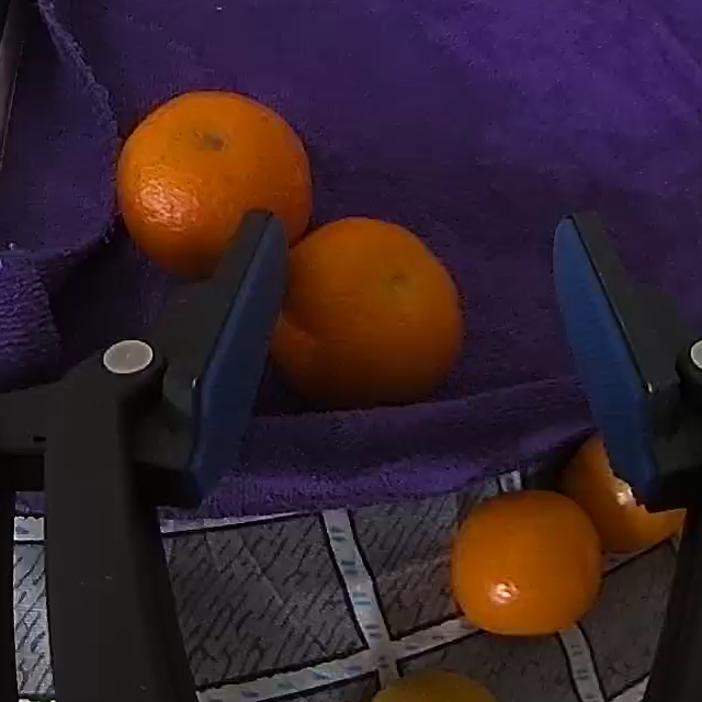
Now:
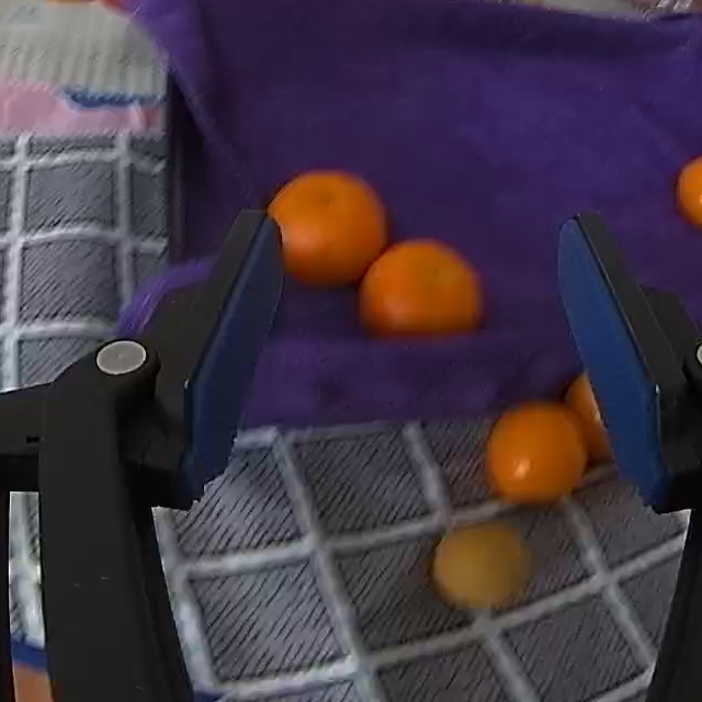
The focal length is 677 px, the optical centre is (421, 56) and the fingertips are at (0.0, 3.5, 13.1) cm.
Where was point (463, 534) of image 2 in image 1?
[409, 677]
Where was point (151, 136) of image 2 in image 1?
out of view
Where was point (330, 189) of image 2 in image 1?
[223, 127]
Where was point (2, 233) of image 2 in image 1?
out of view
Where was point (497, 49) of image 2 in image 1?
out of view
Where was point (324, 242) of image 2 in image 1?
[202, 206]
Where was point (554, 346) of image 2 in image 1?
[557, 411]
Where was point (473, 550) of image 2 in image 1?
[423, 700]
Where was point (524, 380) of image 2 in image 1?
[514, 454]
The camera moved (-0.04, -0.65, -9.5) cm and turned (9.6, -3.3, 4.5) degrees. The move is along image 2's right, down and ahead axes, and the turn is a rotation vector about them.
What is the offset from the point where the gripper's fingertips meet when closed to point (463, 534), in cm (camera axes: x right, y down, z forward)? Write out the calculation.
Match in image 1: (409, 677)
Lens distortion: too large to triangulate
Depth by eye ≈ 15.2 cm
Right of the camera ≈ 1.1 cm
Down from the camera ≈ 13.2 cm
From the fingertips = (right, down, depth) − fingertips = (1.1, 13.2, 15.2) − (0.0, 3.5, 13.1) = (1.1, 9.7, 2.1) cm
Between the fingers? no
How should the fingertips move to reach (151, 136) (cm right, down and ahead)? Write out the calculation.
Match in image 1: out of view, so can't triangulate
Depth by eye ≈ 26.1 cm
Right of the camera ≈ -11.1 cm
Down from the camera ≈ 3.3 cm
From the fingertips = (right, down, depth) − fingertips = (-11.1, 3.3, 26.1) − (0.0, 3.5, 13.1) = (-11.1, -0.2, 13.0) cm
Between the fingers? no
